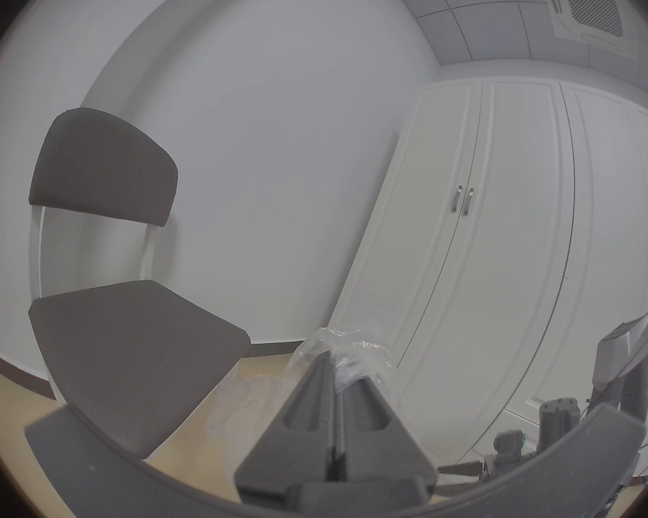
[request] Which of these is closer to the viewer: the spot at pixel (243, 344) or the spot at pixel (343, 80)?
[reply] The spot at pixel (243, 344)
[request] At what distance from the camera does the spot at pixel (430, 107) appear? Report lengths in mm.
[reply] 747 millimetres
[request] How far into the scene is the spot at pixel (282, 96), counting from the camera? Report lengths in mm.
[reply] 651 millimetres
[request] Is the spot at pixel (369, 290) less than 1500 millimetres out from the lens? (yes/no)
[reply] Yes
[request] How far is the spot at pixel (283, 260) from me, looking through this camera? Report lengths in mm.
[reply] 911 millimetres
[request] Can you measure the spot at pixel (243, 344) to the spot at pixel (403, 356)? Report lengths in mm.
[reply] 566 millimetres
